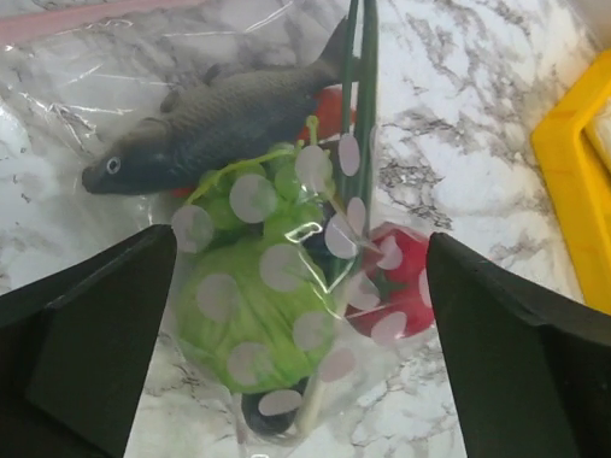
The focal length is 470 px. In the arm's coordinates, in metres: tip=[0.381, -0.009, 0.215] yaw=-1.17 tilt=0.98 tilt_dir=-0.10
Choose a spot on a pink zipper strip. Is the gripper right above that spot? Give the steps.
Pink zipper strip: at (12, 30)
Where the gripper would land: (132, 199)
Gap right in the picture ≈ -0.066 m
Gap up in the picture ≈ 0.102 m
Picture right, in the arm's axes = (cos(yaw), sin(yaw)) = (cos(-1.17), sin(-1.17)) = (0.390, -0.921)
Picture up, in the arm's axes = (-sin(yaw), cos(yaw)) = (0.921, 0.390)
Move = gap right * picture right + gap up * picture up = -0.066 * (0.390, -0.921) + 0.102 * (0.921, 0.390) = (0.068, 0.101) m
New position = tip + move = (0.381, -0.009) + (0.068, 0.101) = (0.449, 0.092) m
Length of the move = sqrt(0.068^2 + 0.101^2) = 0.122 m
Lined up (within 0.02 m)? 0.122 >= 0.02, so no
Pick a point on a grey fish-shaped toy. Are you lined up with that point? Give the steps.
Grey fish-shaped toy: at (225, 121)
Where the gripper would land: (132, 199)
Gap right in the picture ≈ 0.045 m
Gap up in the picture ≈ 0.050 m
Picture right, in the arm's axes = (cos(yaw), sin(yaw)) = (cos(-1.17), sin(-1.17)) = (0.390, -0.921)
Picture up, in the arm's axes = (-sin(yaw), cos(yaw)) = (0.921, 0.390)
Move = gap right * picture right + gap up * picture up = 0.045 * (0.390, -0.921) + 0.050 * (0.921, 0.390) = (0.064, -0.022) m
New position = tip + move = (0.381, -0.009) + (0.064, -0.022) = (0.445, -0.031) m
Length of the move = sqrt(0.064^2 + (-0.022)^2) = 0.068 m
Lined up (within 0.02 m)? 0.068 >= 0.02, so no
